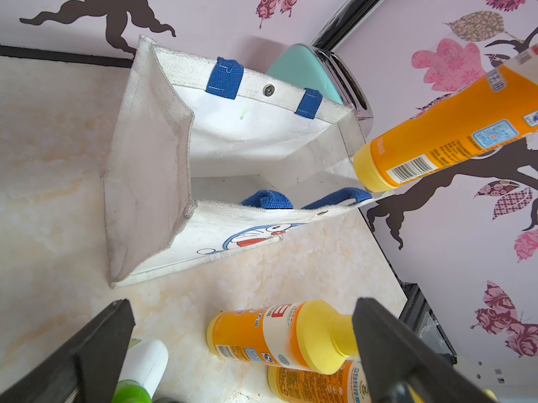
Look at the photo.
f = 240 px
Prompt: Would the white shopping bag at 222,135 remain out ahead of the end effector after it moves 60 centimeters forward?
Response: No

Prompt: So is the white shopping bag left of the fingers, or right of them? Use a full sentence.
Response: For alignment with the white shopping bag, the direction of travel is left.

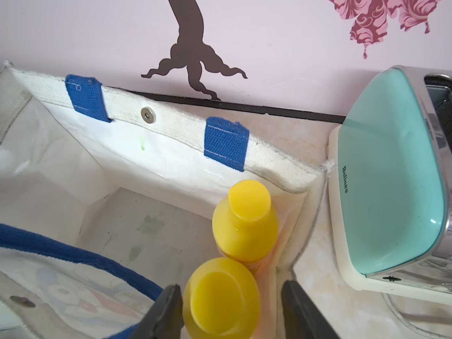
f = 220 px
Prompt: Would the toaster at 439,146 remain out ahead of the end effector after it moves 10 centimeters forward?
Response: Yes

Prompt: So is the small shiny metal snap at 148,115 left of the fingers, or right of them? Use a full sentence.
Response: For alignment with the small shiny metal snap at 148,115, the direction of travel is left.

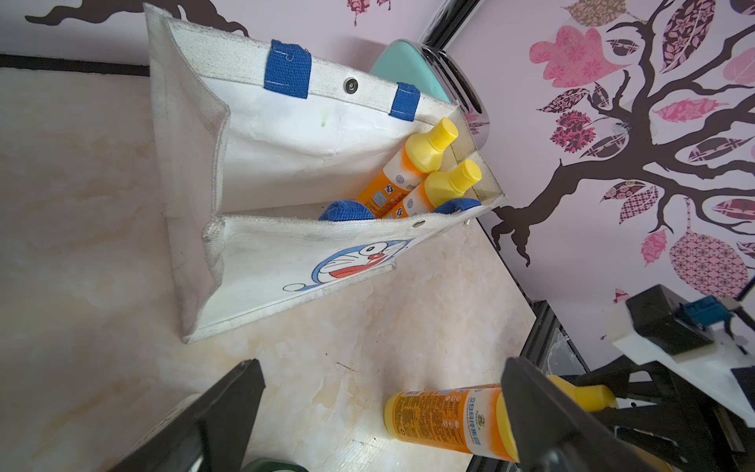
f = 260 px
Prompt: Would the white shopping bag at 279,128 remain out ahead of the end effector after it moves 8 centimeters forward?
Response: Yes

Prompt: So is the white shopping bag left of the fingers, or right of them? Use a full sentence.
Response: For alignment with the white shopping bag, the direction of travel is left.

